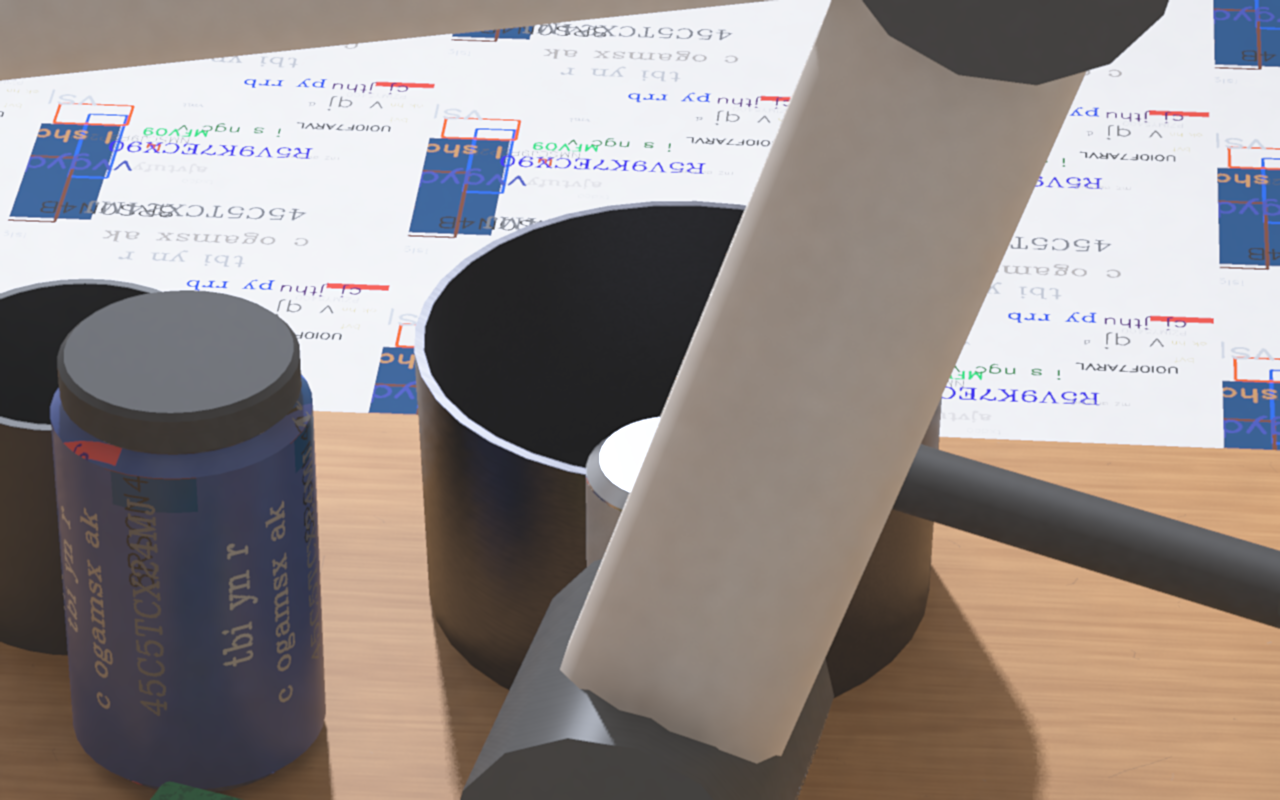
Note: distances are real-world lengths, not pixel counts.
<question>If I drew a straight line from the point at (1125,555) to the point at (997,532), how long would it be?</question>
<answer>0.05 meters</answer>
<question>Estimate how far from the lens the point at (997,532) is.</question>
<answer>1.62 meters</answer>
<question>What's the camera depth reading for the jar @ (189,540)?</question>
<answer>1.60 meters</answer>
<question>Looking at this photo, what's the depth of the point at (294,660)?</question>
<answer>1.65 meters</answer>
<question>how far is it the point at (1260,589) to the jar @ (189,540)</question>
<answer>0.32 meters</answer>
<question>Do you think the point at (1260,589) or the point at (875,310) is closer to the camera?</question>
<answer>the point at (875,310)</answer>
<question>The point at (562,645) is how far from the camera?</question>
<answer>1.38 meters</answer>
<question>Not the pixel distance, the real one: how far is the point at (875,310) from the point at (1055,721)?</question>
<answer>0.46 meters</answer>
